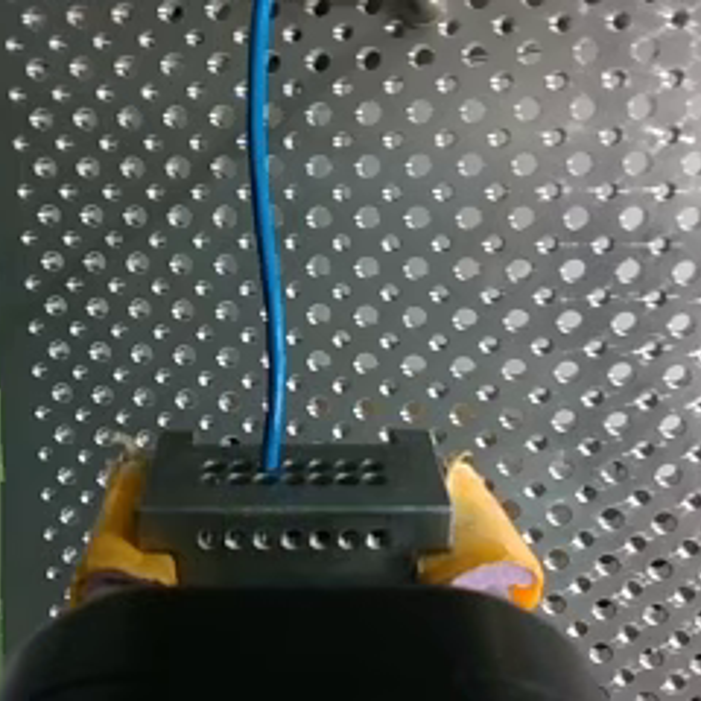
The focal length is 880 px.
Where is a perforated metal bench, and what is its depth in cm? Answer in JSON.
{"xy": [606, 293], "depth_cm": 34.3}
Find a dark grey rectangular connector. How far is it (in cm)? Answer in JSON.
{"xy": [293, 489], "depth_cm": 11.8}
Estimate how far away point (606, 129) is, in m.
0.33
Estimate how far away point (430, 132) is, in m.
0.34
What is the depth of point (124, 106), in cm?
36.7
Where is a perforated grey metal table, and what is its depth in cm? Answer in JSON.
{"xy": [676, 363], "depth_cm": 34.1}
